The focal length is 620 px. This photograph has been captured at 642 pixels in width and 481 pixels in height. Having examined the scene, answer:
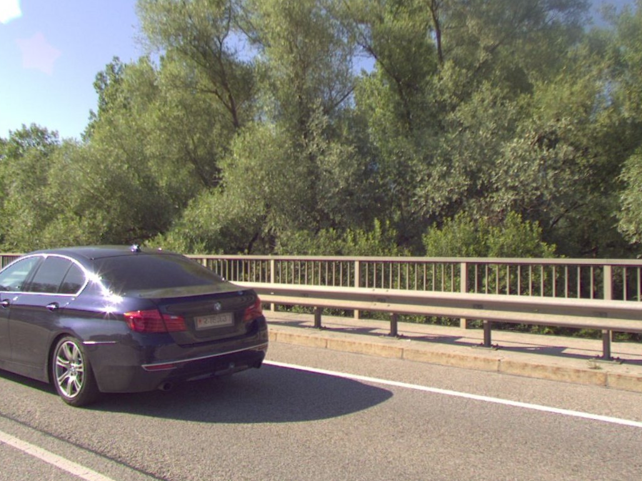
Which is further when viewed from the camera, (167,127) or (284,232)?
(167,127)

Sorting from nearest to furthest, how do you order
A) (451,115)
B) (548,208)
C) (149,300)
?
(149,300) → (548,208) → (451,115)

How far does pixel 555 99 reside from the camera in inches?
865

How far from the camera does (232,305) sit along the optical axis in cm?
546

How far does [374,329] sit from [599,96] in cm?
1475

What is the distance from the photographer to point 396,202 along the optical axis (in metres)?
22.0

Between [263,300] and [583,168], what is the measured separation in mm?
18405

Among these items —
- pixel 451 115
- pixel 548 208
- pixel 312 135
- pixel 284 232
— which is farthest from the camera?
pixel 451 115

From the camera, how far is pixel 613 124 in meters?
19.7

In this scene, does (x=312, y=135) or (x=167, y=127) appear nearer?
(x=312, y=135)

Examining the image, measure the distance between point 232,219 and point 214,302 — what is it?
14758 mm

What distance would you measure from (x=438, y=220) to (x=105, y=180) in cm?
1166

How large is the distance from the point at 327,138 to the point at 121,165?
29.7ft

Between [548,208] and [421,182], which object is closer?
[548,208]

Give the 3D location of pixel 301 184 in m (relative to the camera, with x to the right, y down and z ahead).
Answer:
(-0.69, -1.87, 21.27)

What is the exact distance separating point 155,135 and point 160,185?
200 centimetres

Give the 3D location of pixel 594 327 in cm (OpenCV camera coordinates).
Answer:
(278, 86, 653)

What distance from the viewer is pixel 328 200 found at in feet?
65.7

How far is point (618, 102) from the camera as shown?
20.0 meters

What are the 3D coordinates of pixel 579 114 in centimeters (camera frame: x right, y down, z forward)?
(821, -389, 2021)

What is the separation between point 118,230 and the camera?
73.8ft

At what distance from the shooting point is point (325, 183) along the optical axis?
2028 cm

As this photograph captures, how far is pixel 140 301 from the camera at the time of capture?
5228 mm
